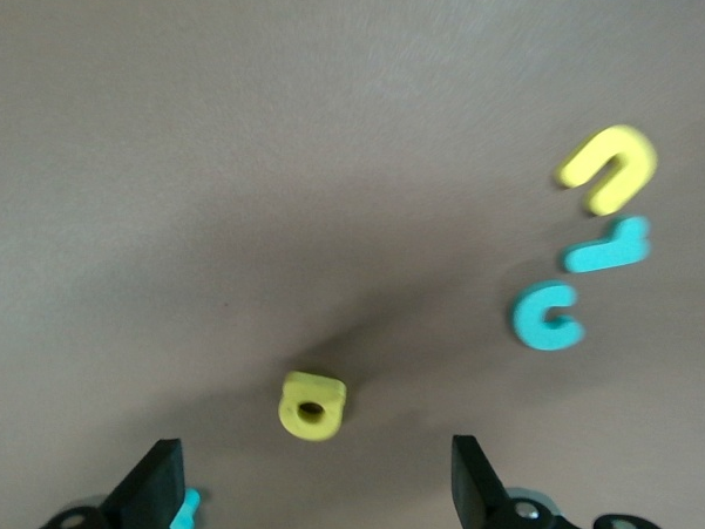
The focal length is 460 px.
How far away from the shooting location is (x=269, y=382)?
0.183m

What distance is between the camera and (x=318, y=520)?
19.9 centimetres

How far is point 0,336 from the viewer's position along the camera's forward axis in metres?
0.183

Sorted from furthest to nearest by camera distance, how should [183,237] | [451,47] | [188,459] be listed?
[188,459], [183,237], [451,47]

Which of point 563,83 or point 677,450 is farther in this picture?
point 677,450

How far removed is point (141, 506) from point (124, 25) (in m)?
0.149

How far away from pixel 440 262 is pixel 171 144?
0.343 feet

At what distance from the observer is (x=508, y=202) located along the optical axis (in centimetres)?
16.0

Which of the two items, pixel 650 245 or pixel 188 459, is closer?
pixel 650 245

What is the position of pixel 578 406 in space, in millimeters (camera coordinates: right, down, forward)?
(90, 56, 179)

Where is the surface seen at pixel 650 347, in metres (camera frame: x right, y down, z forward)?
(0.113, 0.032, 0.171)

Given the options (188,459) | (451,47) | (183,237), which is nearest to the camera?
(451,47)

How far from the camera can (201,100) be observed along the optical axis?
0.156 metres

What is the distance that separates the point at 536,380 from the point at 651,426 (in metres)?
0.051

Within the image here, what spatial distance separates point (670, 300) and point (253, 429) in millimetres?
169

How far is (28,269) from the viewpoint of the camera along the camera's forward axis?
0.575 ft

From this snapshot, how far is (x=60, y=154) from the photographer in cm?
16.3

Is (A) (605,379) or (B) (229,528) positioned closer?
(A) (605,379)

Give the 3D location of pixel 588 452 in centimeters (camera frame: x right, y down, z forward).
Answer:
(9.7, 7.7, 18.4)

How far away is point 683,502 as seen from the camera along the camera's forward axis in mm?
188

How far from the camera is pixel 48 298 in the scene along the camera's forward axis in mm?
178

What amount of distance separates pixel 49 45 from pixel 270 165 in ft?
0.276

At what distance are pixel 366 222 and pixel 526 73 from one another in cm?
7.1
